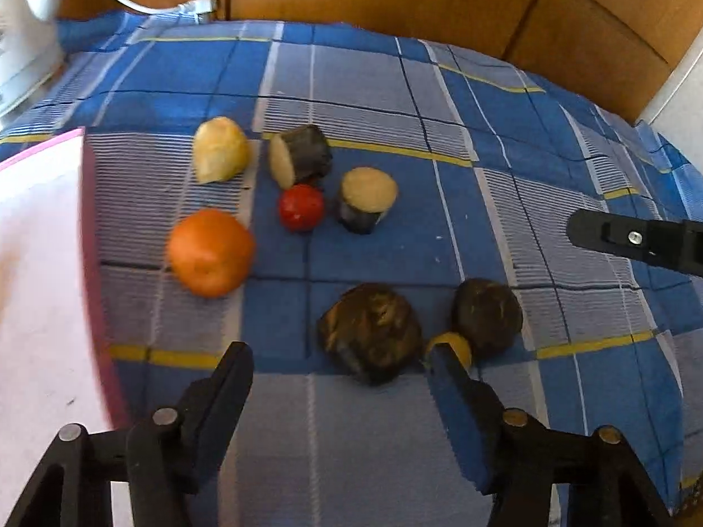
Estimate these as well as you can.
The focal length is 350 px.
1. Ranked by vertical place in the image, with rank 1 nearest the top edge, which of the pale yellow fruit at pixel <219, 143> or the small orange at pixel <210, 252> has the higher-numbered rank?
The small orange.
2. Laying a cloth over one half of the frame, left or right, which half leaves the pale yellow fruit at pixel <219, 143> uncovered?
Right.
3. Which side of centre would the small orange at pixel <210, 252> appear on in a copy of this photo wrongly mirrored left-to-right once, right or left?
Right.
